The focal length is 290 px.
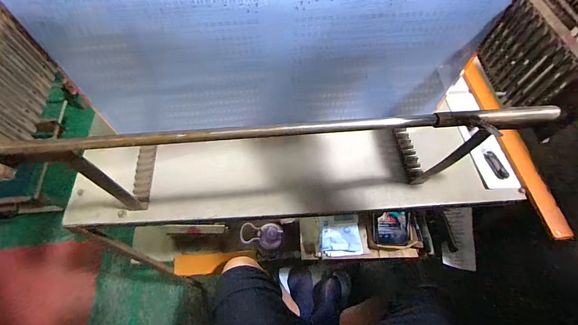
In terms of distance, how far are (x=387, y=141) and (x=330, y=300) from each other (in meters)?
0.749

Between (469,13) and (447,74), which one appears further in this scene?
(447,74)

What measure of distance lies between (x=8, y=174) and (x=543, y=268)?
0.806 metres

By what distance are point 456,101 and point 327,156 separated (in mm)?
323

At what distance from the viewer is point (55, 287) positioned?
3.586 feet

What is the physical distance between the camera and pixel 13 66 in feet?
0.981

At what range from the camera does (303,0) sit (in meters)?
0.323

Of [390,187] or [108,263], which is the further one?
[108,263]

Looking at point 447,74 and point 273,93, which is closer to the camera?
point 447,74

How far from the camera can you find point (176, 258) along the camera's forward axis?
2.826 ft

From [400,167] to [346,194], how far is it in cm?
10.8

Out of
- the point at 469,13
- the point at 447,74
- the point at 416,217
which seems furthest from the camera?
the point at 416,217

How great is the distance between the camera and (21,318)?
1008 mm

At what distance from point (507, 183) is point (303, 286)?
2.542ft

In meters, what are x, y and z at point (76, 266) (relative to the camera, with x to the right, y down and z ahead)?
(-0.836, 0.408, 1.131)

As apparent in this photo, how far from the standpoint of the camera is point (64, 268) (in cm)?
113.0

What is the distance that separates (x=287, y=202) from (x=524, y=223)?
1.509 ft

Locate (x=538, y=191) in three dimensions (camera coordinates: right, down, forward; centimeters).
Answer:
(40.9, 4.8, 47.0)

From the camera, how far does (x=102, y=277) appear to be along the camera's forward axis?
3.481 ft

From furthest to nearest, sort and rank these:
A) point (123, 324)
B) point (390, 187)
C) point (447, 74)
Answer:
1. point (123, 324)
2. point (390, 187)
3. point (447, 74)

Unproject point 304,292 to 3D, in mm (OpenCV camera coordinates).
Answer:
(55, 474, 1047)

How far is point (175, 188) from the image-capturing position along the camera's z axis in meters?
0.489

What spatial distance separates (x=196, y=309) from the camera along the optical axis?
1.038 metres
